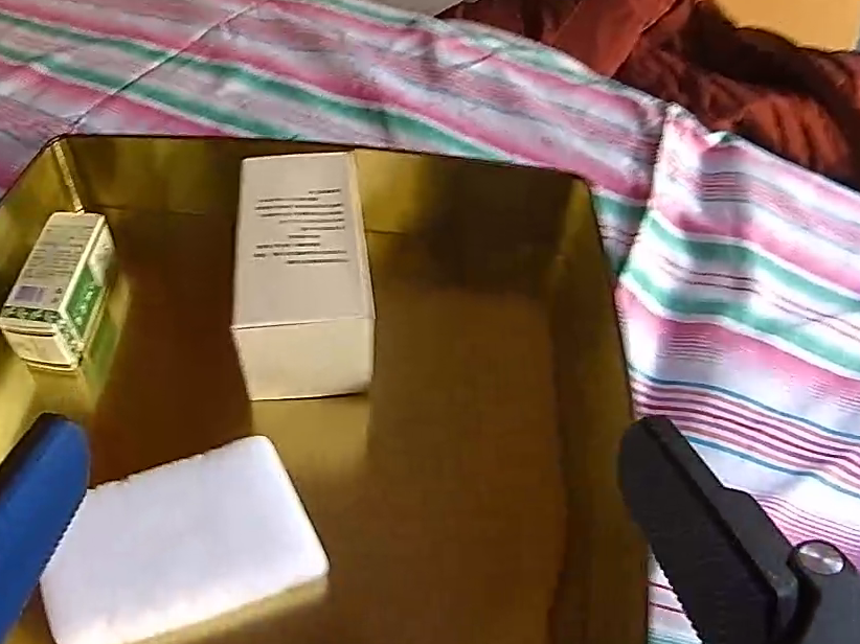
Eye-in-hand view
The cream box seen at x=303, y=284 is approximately 5 centimeters in width.
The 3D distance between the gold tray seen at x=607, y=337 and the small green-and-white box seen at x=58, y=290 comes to 23 centimeters.
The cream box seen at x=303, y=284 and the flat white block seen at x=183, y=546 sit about 11 centimeters from each other.
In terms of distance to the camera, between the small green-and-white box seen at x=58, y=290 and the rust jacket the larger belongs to the rust jacket.
